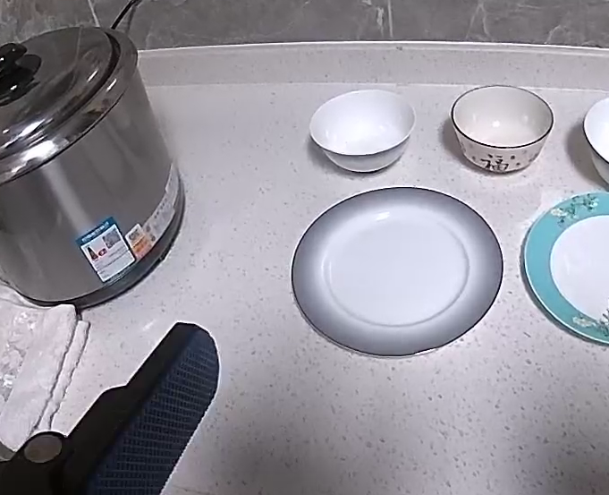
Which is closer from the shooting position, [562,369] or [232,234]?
[562,369]

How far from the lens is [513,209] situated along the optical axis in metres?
0.594

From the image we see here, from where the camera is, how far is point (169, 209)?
2.104 feet

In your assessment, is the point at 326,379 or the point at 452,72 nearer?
the point at 326,379

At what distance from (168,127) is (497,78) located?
0.494m

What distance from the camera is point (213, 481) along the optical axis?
0.479m

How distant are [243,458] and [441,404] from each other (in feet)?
0.619

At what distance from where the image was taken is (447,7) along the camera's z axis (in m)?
0.679

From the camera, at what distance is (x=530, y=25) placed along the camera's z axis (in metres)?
0.658

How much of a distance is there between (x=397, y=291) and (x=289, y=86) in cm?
40.5

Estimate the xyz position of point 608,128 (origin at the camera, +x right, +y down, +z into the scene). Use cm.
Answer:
(38.4, -14.9, 61.9)

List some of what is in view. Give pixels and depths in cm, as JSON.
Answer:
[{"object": "steel cooker", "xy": [57, 183], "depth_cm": 51.8}, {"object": "folded white cloth", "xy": [4, 362], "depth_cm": 61.0}, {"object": "white speckled countertop", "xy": [477, 433], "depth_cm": 45.7}]

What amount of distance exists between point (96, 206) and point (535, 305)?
0.460 m

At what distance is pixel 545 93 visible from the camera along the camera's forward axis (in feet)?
2.291

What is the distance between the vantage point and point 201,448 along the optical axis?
50.2cm

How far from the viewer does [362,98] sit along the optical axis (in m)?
0.734

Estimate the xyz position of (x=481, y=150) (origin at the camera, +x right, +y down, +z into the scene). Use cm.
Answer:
(20.3, -11.1, 61.1)
